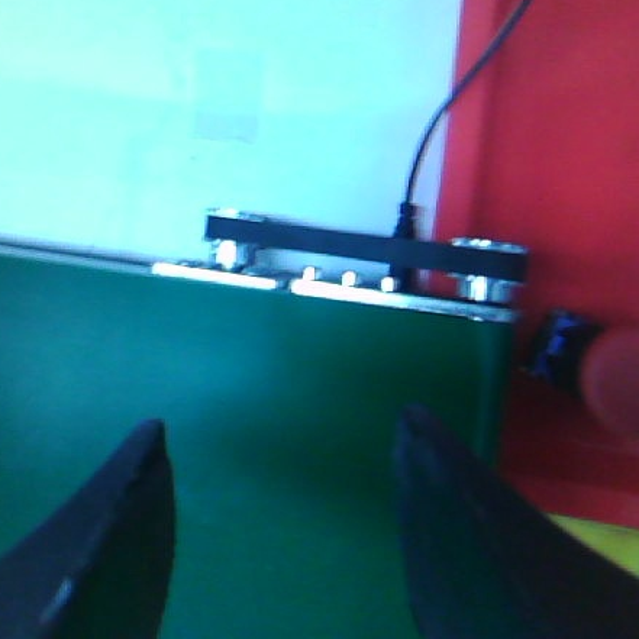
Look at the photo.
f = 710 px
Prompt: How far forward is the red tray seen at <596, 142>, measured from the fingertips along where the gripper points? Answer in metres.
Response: Approx. 0.207 metres.

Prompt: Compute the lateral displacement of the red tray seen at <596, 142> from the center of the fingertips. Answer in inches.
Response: Estimate: 5.4 inches to the right.

